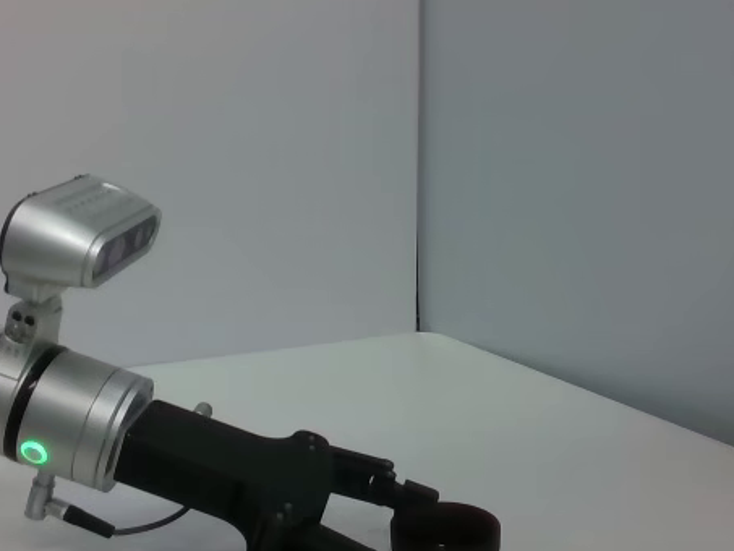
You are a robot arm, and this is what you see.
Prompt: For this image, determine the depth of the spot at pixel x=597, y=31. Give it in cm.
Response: It's roughly 73.4 cm from the lens.

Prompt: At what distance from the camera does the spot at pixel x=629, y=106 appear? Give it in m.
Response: Somewhere near 0.715 m.

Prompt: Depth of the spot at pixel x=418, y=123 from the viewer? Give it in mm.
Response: 927 mm or so.

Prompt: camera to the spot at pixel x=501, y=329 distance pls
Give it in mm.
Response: 867 mm.

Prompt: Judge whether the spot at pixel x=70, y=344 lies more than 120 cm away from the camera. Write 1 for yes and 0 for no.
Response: 0

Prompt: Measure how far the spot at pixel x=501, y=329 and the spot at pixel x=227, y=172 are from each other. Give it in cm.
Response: 27.6 cm

